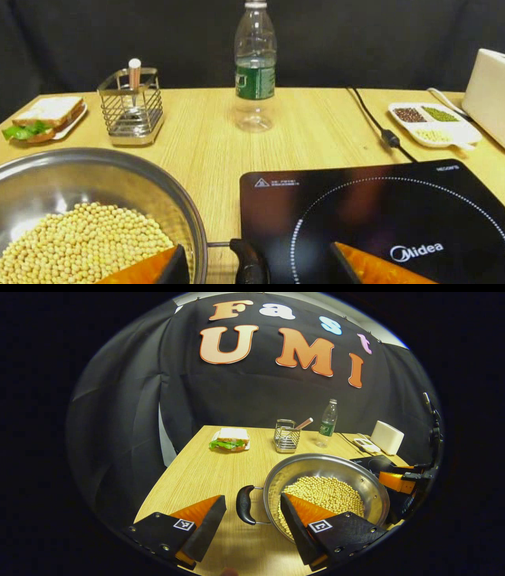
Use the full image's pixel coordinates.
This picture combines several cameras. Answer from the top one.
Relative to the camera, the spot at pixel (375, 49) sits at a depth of 66.2 centimetres.
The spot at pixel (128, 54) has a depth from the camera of 61.5 centimetres.
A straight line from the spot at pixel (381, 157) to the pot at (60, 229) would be 43.3 centimetres long.
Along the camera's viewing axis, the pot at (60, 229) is 24.3 centimetres out.
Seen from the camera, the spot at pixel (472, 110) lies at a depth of 48.3 centimetres.
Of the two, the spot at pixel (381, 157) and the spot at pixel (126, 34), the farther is the spot at pixel (126, 34).
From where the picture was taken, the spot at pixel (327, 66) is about 68.6 centimetres away.
